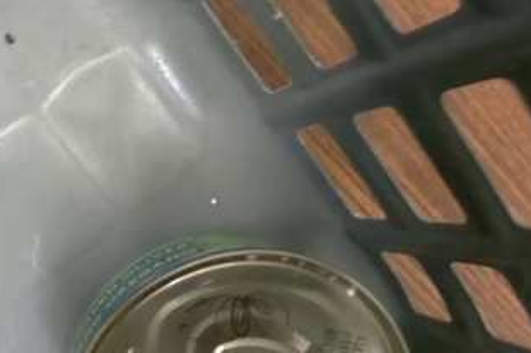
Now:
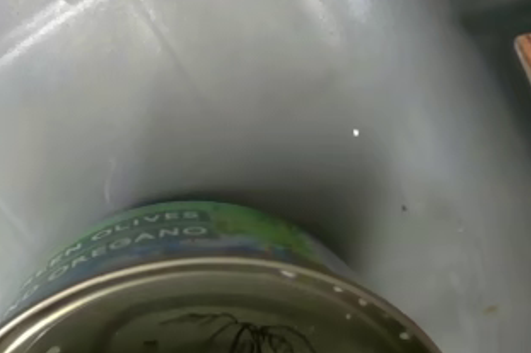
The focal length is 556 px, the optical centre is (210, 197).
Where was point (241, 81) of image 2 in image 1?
[126, 172]
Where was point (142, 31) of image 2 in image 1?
[51, 145]
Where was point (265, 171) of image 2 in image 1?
[150, 235]
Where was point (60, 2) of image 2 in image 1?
out of view
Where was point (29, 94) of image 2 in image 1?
out of view
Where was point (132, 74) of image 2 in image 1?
[46, 174]
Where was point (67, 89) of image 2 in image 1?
[0, 189]
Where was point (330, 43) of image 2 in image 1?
[186, 141]
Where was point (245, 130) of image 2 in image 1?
[132, 207]
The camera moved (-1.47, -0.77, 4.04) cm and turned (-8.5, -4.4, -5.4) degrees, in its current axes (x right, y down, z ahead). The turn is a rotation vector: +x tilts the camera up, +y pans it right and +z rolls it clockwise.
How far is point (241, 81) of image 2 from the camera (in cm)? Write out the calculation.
In image 1: (126, 172)
Lens distortion: small
Without the rotation = (126, 172) rotated by (8.5, 4.4, 5.4) degrees = (175, 83)
Shift in x = 175 − 241 = -66 px
Pixels from centre = 175 − 210 = -35 px
Depth = (focal length × move right − pixels from centre × move ahead) / shift = (556 × (-1.47) − (-35) × 4.04) / (-66) = (-817.32 − (-141.4)) / (-66) = -675.92 / (-66) = 10.2 cm
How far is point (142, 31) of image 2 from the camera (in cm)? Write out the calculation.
In image 1: (51, 145)
Lens distortion: small
Without the rotation = (51, 145) rotated by (8.5, 4.4, 5.4) degrees = (102, 49)
Shift in x = 102 − 142 = -40 px
Pixels from centre = 102 − 210 = -108 px
Depth = (focal length × move right − pixels from centre × move ahead) / shift = (556 × (-1.47) − (-108) × 4.04) / (-40) = (-817.32 − (-436.32)) / (-40) = -381 / (-40) = 9.5 cm
